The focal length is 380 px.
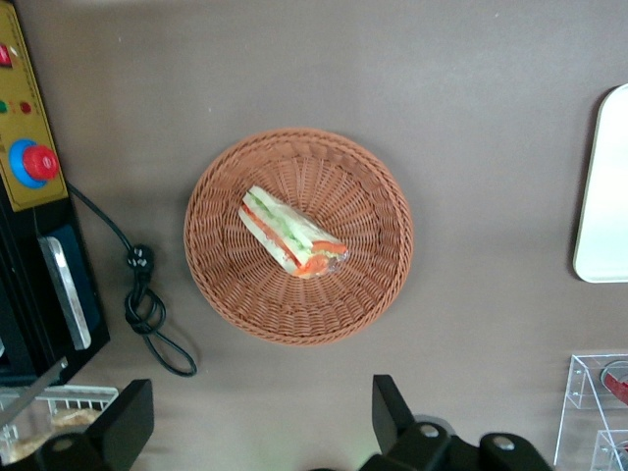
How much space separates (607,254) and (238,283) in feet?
1.73

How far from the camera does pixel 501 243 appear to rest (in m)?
0.54

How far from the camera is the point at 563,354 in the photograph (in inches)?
23.26

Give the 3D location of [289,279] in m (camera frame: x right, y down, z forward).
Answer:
(-0.038, 0.056, 0.550)

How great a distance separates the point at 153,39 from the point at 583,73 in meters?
0.54

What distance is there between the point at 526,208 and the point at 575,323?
0.20 meters

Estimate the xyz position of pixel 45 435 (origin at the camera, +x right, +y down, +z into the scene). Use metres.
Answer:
(-0.472, 0.339, 0.660)

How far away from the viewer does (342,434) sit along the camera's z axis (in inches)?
25.52

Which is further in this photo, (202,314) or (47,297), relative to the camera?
(202,314)

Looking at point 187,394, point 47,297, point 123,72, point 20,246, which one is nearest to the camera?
point 20,246

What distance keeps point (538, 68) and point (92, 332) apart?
2.270 feet

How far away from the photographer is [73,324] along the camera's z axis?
1.575 ft

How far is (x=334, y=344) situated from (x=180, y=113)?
1.324ft

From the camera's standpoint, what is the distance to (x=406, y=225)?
49.0cm

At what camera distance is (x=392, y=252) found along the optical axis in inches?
20.15

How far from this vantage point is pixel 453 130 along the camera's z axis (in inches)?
19.60

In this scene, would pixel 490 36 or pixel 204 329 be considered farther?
pixel 204 329

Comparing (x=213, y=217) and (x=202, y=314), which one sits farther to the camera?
(x=202, y=314)

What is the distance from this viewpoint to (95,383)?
2.072 ft

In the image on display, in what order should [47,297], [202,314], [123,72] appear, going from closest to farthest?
[47,297] < [123,72] < [202,314]

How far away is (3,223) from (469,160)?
1.834 ft

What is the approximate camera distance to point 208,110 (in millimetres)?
500

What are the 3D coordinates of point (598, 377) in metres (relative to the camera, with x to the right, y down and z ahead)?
(0.445, 0.217, 0.599)
